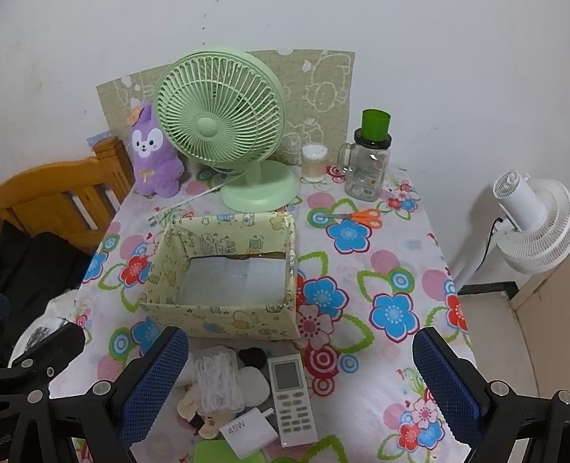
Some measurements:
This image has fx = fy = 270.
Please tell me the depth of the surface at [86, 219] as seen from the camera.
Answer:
78.4 centimetres
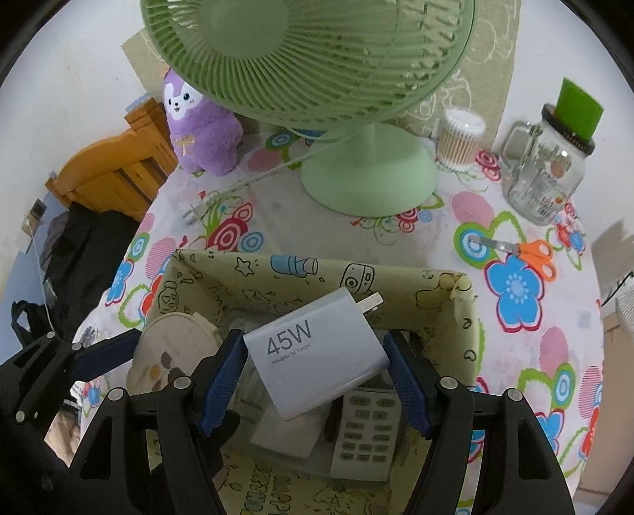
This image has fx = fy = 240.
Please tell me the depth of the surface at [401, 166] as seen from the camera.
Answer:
25.2 centimetres
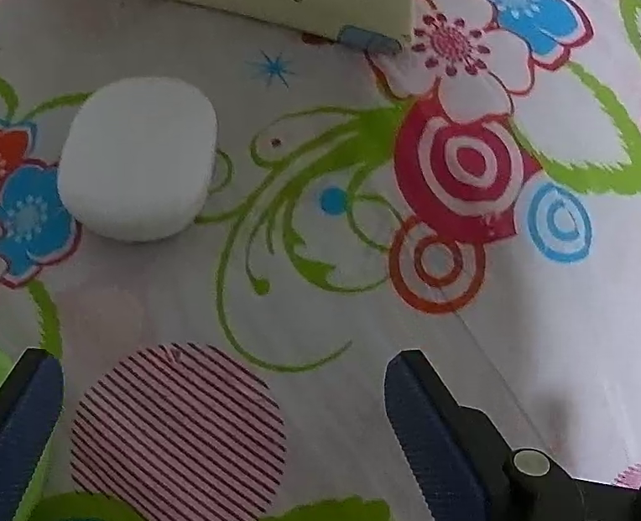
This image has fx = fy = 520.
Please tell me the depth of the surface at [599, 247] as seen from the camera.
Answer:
15.6 centimetres
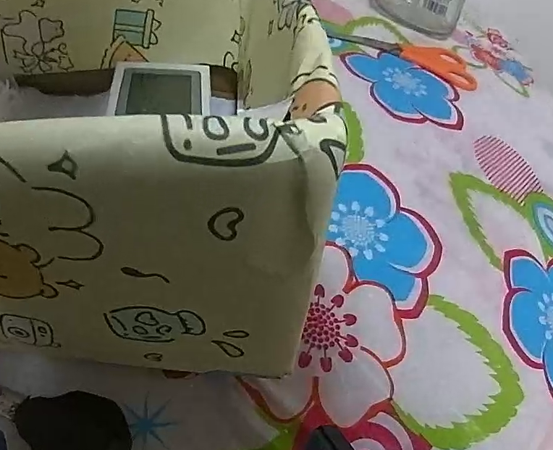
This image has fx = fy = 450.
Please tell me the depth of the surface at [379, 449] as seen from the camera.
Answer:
13.5 centimetres
